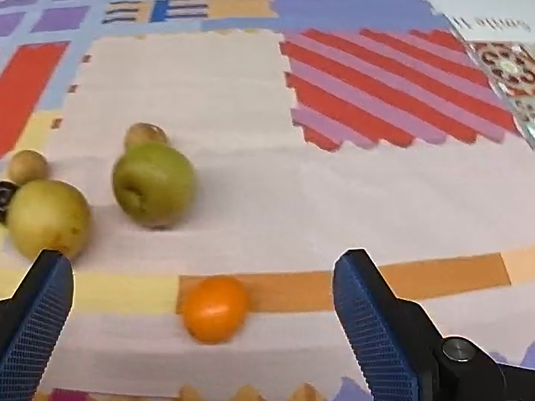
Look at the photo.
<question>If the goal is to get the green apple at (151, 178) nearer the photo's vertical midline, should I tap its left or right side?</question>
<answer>Left.</answer>
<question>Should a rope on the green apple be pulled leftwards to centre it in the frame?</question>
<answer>No.</answer>
